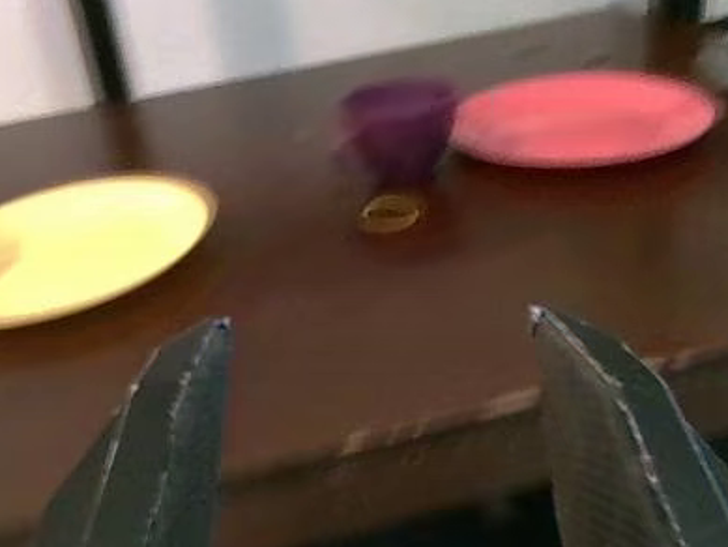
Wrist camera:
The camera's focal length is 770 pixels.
Q1. Of pixel <547, 334> and pixel <148, 529>, which is a longer way from the camera?
A1. Pixel <547, 334>.

Q2. In terms of distance to the camera, which is greater: pixel <131, 437> or pixel <163, 315>?
A2. Pixel <163, 315>.

Q3. depth from camera for pixel <723, 416>
No need to be exact.
A3. Approx. 0.34m.

Q4. What's the distance from my viewpoint to pixel <283, 495>? No need to be exact.
A4. Approx. 0.31m.

